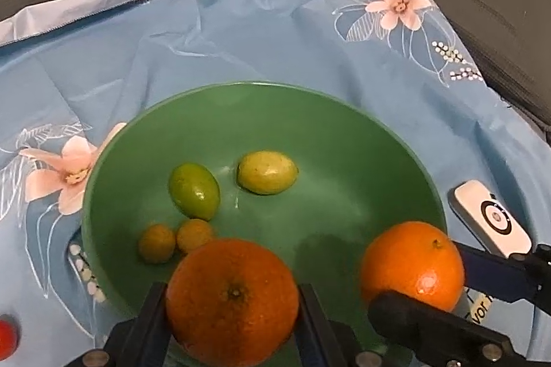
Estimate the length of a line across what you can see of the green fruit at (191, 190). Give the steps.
Physical size ~ 3.8 cm
Edges: (168, 186), (219, 195)
Apparent size = sqrt((219 - 168)**2 + (195 - 186)**2) = 52 px
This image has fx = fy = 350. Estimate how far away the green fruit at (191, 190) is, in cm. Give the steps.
Distance = focal length * physical size / apparent size = 350 * 3.8 / 52 = 25.6 cm
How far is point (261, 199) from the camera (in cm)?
27.8
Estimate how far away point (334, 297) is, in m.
0.23
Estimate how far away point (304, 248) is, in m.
0.25
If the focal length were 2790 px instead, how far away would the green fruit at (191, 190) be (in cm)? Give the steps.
Distance = focal length * physical size / apparent size = 2790 * 3.8 / 52 = 203.9 cm
